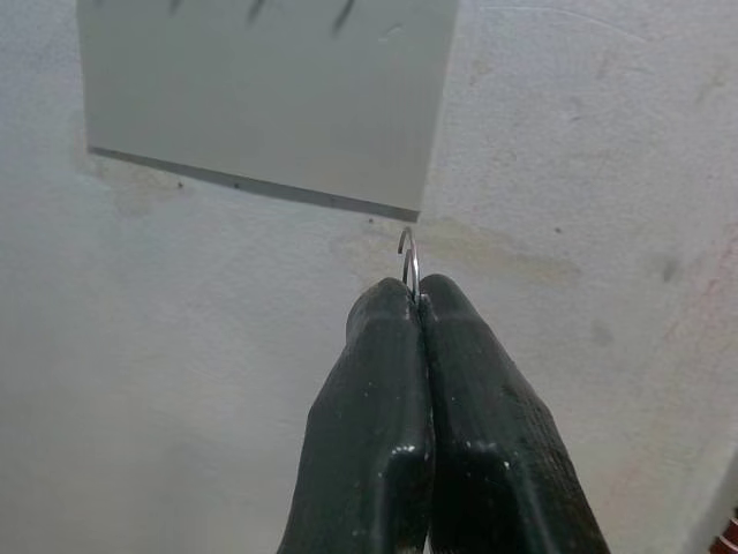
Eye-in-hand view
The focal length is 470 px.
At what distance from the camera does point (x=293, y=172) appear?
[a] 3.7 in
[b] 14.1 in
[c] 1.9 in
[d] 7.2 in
[b] 14.1 in
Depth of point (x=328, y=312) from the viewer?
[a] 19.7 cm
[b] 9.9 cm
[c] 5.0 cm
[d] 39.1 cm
[d] 39.1 cm
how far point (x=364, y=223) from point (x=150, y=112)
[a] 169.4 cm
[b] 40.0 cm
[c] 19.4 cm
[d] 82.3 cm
[c] 19.4 cm
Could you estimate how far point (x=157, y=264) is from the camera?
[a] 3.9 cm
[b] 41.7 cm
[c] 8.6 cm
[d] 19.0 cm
[b] 41.7 cm
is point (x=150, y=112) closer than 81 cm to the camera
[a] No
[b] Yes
[b] Yes
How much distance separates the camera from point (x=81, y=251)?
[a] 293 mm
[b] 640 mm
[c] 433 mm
[c] 433 mm
